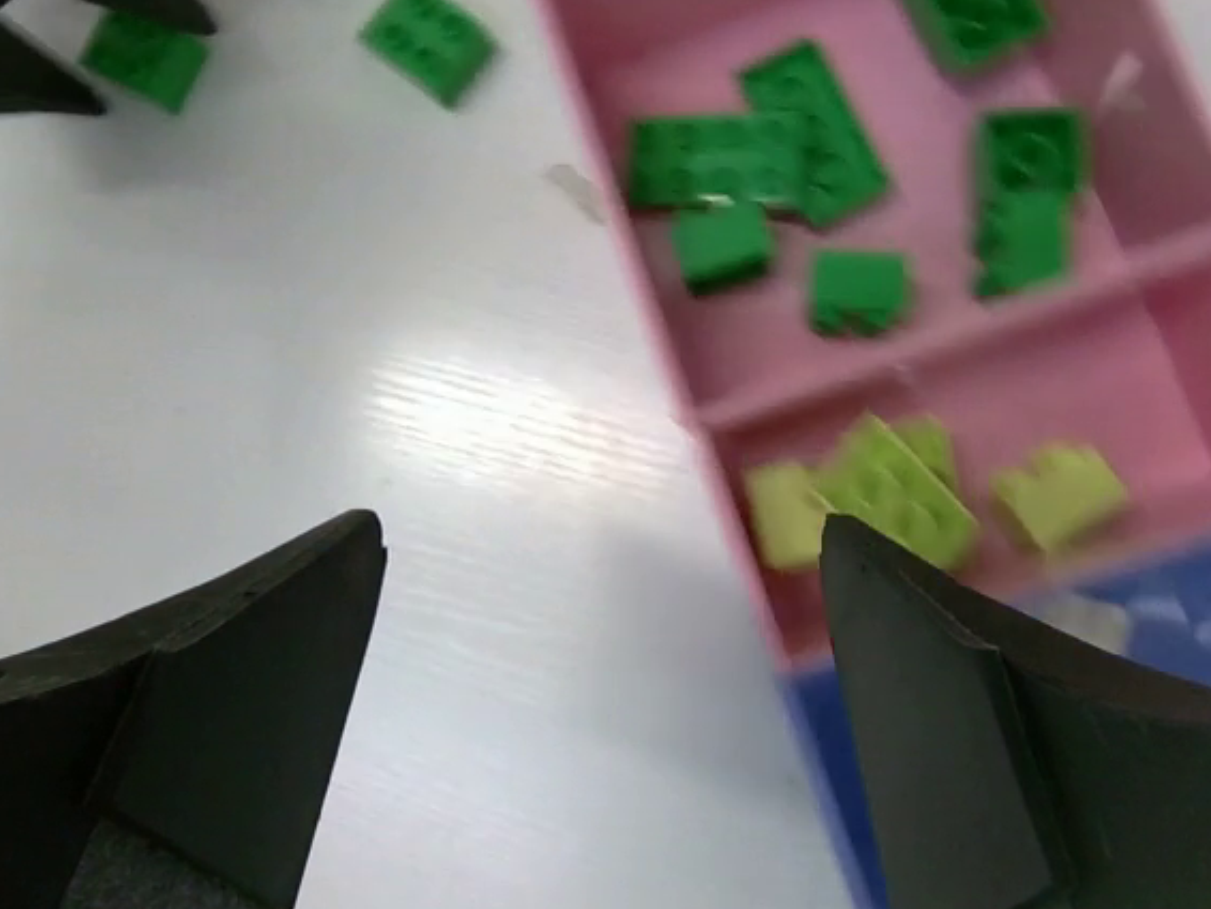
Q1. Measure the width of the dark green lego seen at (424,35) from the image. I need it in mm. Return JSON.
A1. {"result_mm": 43}

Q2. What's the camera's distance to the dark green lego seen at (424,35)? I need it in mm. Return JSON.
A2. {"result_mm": 315}

